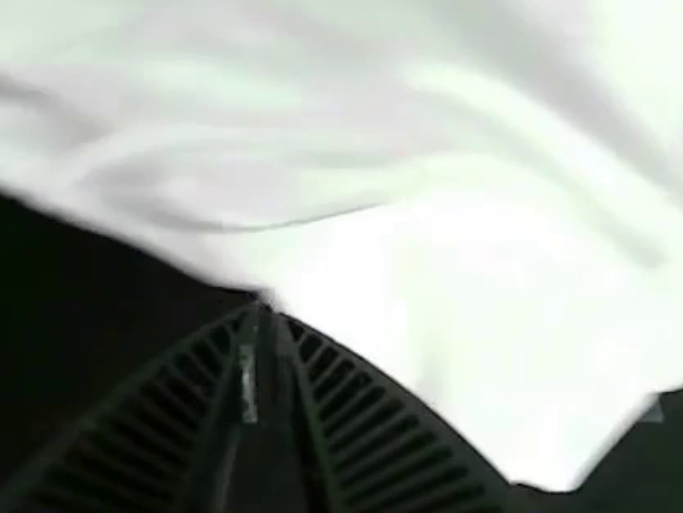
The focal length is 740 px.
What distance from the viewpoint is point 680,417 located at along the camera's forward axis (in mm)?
210

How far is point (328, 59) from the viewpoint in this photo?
0.513ft

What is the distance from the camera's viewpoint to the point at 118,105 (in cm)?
15.4

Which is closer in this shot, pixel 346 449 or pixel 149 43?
pixel 346 449

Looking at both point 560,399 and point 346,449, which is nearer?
point 346,449

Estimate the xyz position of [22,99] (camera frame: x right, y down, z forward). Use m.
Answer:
(-0.068, -0.033, 0.153)

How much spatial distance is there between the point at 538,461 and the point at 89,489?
0.138 meters

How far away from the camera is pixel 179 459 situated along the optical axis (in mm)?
96

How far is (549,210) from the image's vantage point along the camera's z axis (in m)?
0.173

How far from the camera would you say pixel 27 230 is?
176 millimetres

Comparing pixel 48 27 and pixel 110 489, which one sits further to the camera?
pixel 48 27

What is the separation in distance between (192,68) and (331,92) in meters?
0.030

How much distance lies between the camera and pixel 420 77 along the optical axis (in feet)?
0.523

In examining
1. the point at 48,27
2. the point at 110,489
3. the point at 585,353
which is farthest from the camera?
the point at 585,353

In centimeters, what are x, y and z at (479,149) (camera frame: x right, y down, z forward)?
(3.0, -2.4, 16.7)

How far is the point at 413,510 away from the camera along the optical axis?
0.287ft

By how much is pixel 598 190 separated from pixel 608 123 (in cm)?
1.5

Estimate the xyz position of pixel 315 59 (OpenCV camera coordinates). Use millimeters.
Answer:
(-6, -42, 156)

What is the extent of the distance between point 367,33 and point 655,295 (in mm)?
94

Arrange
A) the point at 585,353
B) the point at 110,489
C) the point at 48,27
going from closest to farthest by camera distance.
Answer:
the point at 110,489, the point at 48,27, the point at 585,353

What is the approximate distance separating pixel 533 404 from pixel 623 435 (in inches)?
1.36

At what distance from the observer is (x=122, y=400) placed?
0.103 metres

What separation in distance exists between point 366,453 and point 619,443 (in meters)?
0.138
